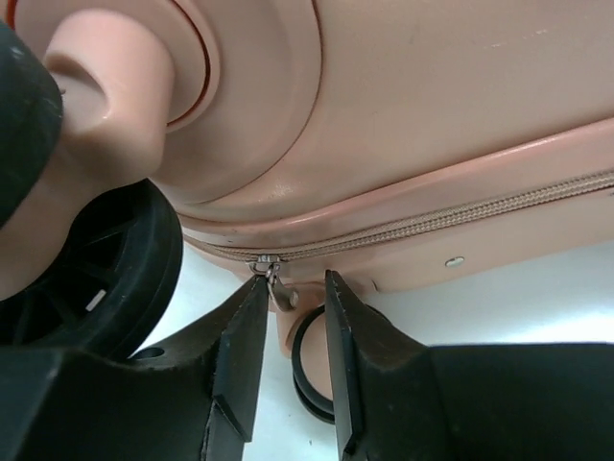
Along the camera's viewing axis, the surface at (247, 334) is 0.100 m out.
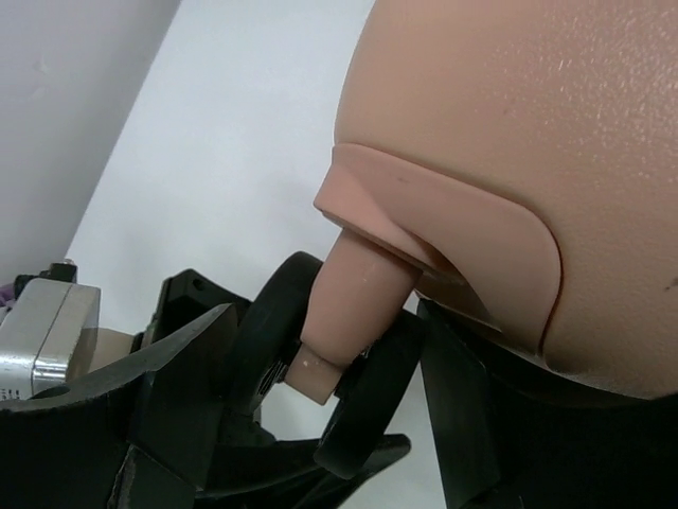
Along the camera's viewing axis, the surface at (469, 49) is 0.074 m out.
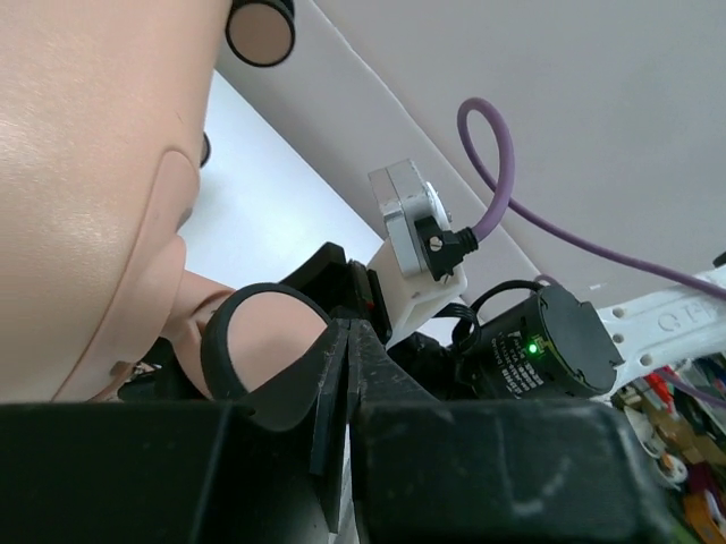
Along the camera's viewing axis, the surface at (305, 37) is 0.588 m out.
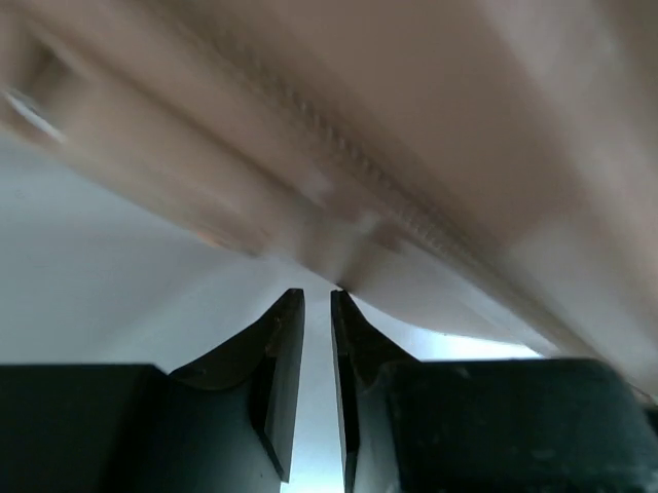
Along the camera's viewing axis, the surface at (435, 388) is 0.032 m out.
